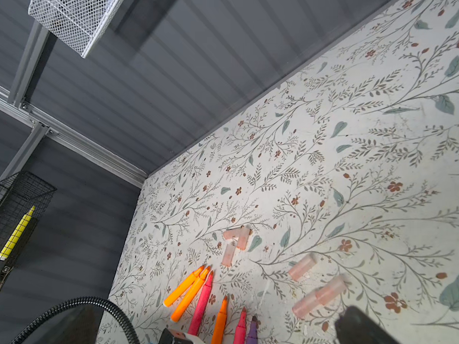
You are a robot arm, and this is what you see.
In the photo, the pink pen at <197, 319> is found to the left of the gripper.
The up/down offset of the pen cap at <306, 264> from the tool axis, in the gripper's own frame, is 0.163 m down.
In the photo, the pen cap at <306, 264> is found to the right of the gripper.
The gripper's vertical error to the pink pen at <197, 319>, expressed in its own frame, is 0.313 m down.
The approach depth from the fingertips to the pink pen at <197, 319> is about 0.221 m.
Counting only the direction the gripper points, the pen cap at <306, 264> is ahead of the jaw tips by 0.190 m.
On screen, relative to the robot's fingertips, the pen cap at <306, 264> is higher.
